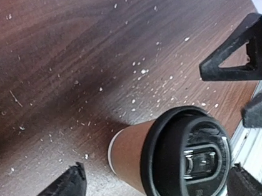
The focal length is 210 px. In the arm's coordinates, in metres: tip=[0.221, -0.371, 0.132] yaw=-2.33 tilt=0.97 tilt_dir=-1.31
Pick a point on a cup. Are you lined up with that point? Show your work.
Cup: pixel (136, 155)
Where the gripper would land, going straight down: (82, 158)
Offset right in the image ≈ 0.019 m
Offset up in the image ≈ 0.008 m
Image right, in the arm's axes = (cos(yaw), sin(yaw)) = (cos(-2.33), sin(-2.33)) = (-0.688, -0.725)
Image up, in the arm's axes = (-sin(yaw), cos(yaw)) = (0.725, -0.688)
Move = offset right × image right + offset up × image up = 0.019 × (-0.688, -0.725) + 0.008 × (0.725, -0.688) = (-0.007, -0.019) m
Goal = tip + move = (0.221, -0.371) + (-0.007, -0.019) = (0.214, -0.390) m
Distance to move = √((-0.007)² + (-0.019)²) = 0.02025 m
Lined up (within 0.02 m)? 0.02025 ≥ 0.02, so no
